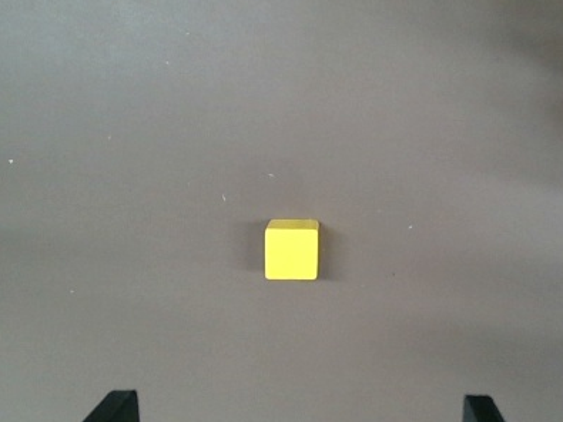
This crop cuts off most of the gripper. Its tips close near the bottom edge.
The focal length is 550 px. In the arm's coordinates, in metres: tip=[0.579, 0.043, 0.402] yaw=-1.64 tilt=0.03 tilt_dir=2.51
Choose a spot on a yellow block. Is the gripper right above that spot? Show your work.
Yellow block: pixel (290, 251)
Where the gripper would land: (334, 209)
Gap right in the picture ≈ -0.041 m
Gap up in the picture ≈ -0.033 m
Picture right, in the arm's axes = (cos(yaw), sin(yaw)) = (cos(-1.64), sin(-1.64)) = (-0.069, -0.998)
Picture up, in the arm's axes = (-sin(yaw), cos(yaw)) = (0.998, -0.069)
Move = gap right * picture right + gap up * picture up = -0.041 * (-0.069, -0.998) + (-0.033) * (0.998, -0.069) = (-0.030, 0.043) m
Goal = tip + move = (0.579, 0.043) + (-0.030, 0.043) = (0.549, 0.086) m
Length of the move = sqrt((-0.030)^2 + 0.043^2) = 0.052 m
Lined up (within 0.02 m)? 0.052 >= 0.02, so no
